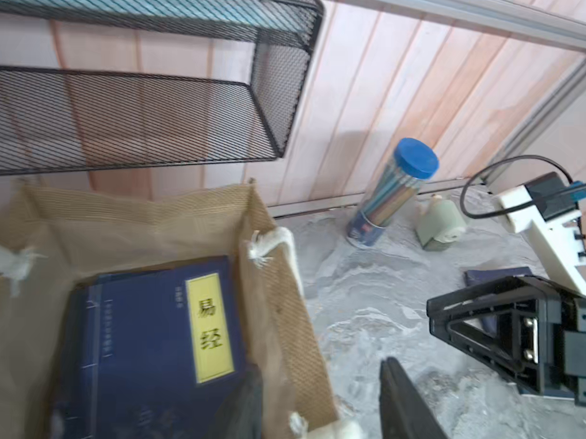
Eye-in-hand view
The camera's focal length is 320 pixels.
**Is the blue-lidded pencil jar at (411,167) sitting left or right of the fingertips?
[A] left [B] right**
[B]

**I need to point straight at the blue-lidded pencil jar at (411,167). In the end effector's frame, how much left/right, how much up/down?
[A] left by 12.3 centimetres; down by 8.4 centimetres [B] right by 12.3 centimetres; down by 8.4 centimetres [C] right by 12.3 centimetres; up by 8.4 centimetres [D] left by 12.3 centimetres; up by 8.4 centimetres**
[B]

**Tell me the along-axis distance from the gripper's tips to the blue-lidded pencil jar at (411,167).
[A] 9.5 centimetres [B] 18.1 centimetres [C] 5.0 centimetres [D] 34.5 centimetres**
[D]

